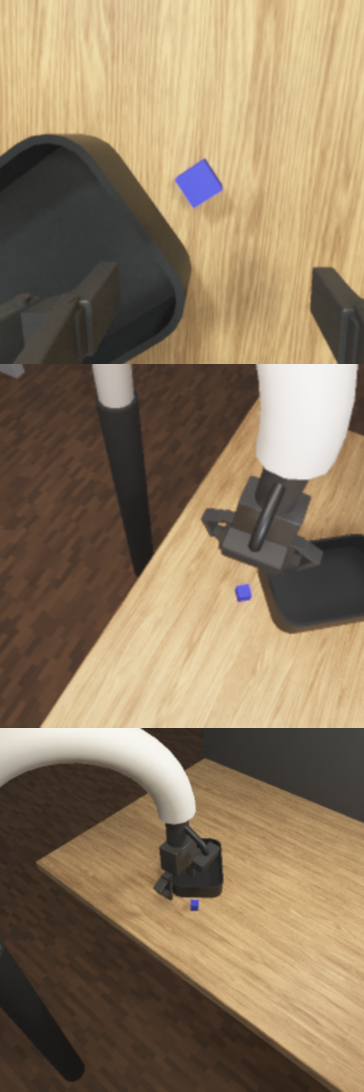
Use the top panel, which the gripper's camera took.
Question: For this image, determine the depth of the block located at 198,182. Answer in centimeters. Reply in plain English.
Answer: In this image, the depth of the block located at 198,182 is roughly 15.8 centimeters.

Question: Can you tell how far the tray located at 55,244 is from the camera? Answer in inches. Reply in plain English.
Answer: From the lens, the tray located at 55,244 is about 7.7 inches away.

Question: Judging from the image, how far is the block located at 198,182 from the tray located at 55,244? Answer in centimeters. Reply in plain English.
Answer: The vector from the block located at 198,182 to the tray located at 55,244 has a length of 10.9 centimeters.

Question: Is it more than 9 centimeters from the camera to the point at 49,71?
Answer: Yes.

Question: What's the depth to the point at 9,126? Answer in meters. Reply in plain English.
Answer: The point at 9,126 has a depth from the camera of 0.188 meters.

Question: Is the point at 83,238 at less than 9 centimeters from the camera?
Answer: No.

